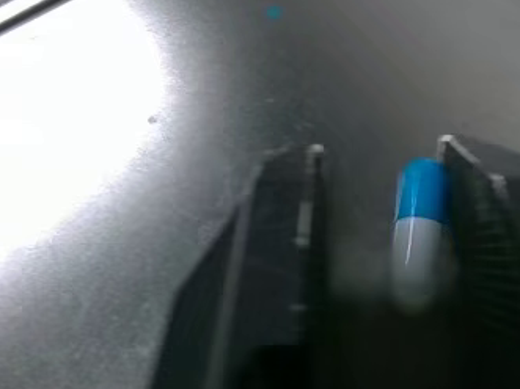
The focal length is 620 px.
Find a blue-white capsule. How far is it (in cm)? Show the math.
Position in the image: (420, 221)
Edges: (410, 308), (426, 159)
Apparent size = √((426 - 410)² + (308 - 159)²) = 150 px
True size ≈ 2.5 cm
Distance = focal length × true size / apparent size = 620 × 2.5 / 150 = 10.3 cm
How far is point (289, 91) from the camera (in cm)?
11.5
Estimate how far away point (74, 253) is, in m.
0.10
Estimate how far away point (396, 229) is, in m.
0.10
